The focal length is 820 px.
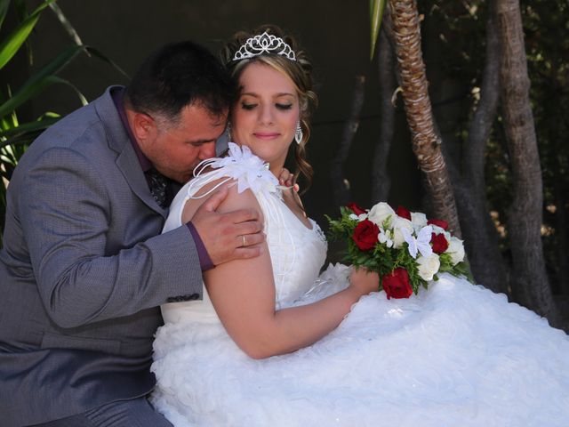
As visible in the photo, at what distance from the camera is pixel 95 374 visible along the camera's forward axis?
264cm

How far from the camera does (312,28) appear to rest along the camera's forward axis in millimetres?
6312

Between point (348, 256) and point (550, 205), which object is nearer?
point (348, 256)

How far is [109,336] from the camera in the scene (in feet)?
8.83

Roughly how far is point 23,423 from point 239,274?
83 centimetres

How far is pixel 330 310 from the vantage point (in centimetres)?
270

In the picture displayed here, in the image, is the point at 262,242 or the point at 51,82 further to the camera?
the point at 51,82

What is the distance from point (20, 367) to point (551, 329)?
176cm

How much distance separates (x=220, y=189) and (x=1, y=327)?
85cm

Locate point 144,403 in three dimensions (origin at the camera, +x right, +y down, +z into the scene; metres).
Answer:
(-0.46, 0.63, 2.70)

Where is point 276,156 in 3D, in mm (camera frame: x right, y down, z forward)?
(-32, -221, 3139)

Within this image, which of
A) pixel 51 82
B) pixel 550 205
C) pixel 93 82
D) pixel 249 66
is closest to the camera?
pixel 249 66

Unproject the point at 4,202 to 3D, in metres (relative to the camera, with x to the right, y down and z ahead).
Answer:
(-1.47, -0.06, 4.26)

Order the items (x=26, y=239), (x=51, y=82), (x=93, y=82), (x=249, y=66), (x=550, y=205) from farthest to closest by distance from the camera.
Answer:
1. (x=550, y=205)
2. (x=93, y=82)
3. (x=51, y=82)
4. (x=249, y=66)
5. (x=26, y=239)

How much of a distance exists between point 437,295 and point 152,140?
1084 mm

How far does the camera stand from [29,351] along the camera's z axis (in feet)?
8.63

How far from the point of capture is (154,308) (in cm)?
280

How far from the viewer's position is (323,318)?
8.77 ft

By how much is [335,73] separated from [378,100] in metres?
0.43

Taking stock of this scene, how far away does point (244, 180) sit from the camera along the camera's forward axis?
274 cm

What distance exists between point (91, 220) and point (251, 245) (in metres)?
0.50

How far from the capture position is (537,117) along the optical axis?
664 cm

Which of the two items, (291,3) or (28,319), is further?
(291,3)
